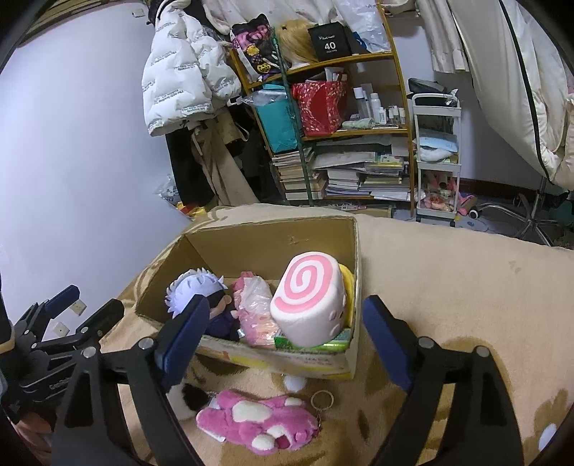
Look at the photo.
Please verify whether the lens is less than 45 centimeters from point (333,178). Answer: no
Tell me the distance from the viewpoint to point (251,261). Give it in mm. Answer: The depth is 310 millimeters.
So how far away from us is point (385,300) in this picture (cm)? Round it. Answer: 26 centimeters, roughly.
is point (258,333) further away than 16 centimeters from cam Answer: yes
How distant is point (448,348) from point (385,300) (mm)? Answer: I get 107 millimeters.
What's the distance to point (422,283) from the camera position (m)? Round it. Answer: I'd estimate 0.25 meters.
